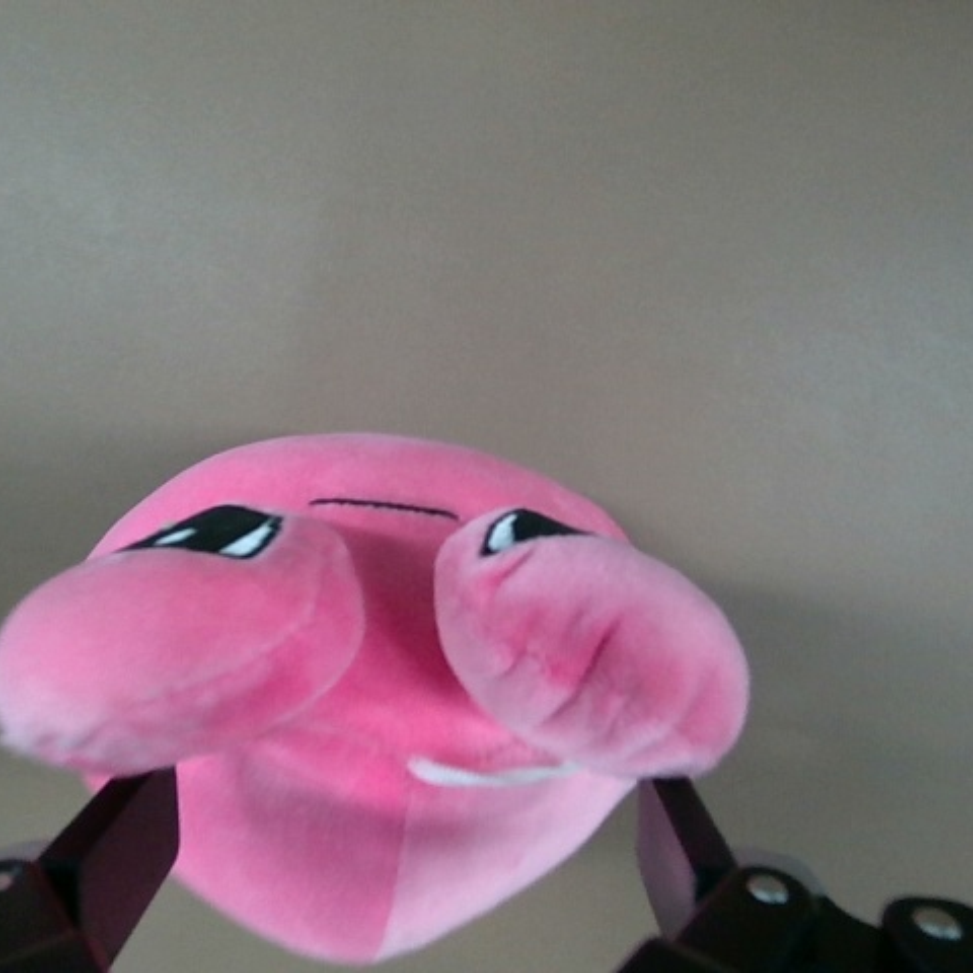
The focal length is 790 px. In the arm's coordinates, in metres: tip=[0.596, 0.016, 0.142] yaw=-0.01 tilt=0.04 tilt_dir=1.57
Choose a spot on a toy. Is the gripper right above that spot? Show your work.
Toy: at (406, 663)
Spot straight below the gripper: (423, 712)
Gap right in the image: about -0.004 m
Gap up in the image: about 0.012 m
Image right, in the arm's axes = (cos(yaw), sin(yaw)) = (cos(-0.01), sin(-0.01)) = (1.000, -0.010)
Image up, in the arm's axes = (-sin(yaw), cos(yaw)) = (0.010, 1.000)
Move = gap right * image right + gap up * image up = -0.004 * (1.000, -0.010) + 0.012 * (0.010, 1.000) = (-0.004, 0.012) m
New position = tip + move = (0.596, 0.016) + (-0.004, 0.012) = (0.592, 0.028) m
Distance to move = sqrt((-0.004)^2 + 0.012^2) = 0.013 m
Lined up (within 0.02 m)? 0.013 < 0.02, so yes
